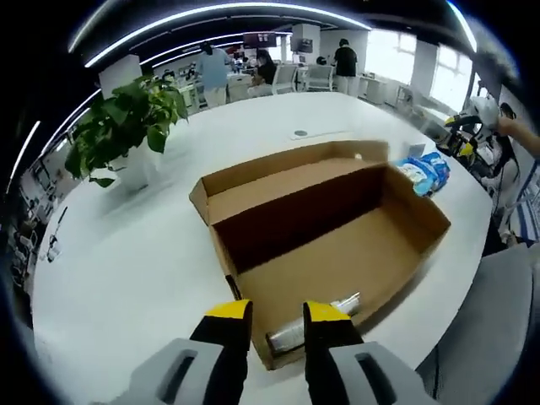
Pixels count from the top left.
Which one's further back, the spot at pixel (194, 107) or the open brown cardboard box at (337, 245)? the spot at pixel (194, 107)
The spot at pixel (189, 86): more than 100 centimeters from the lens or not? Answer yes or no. yes
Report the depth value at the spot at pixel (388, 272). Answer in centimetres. 22 centimeters
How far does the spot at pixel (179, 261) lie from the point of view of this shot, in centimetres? 25 centimeters
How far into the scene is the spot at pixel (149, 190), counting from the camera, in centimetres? 37 centimeters
